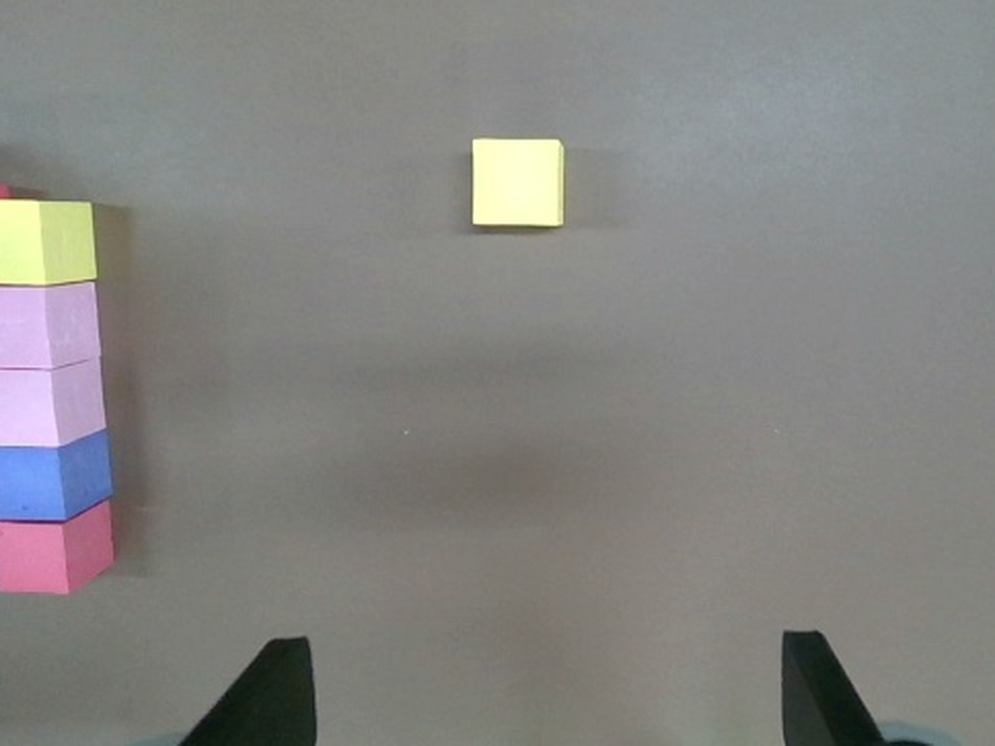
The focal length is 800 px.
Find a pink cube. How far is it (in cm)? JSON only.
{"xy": [35, 407], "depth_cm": 60.5}
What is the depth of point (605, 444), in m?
0.660
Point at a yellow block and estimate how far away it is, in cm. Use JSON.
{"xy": [23, 241], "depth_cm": 58.2}
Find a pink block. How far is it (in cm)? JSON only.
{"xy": [35, 555], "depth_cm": 62.5}
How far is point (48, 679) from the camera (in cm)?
71.7
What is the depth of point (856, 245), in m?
0.624
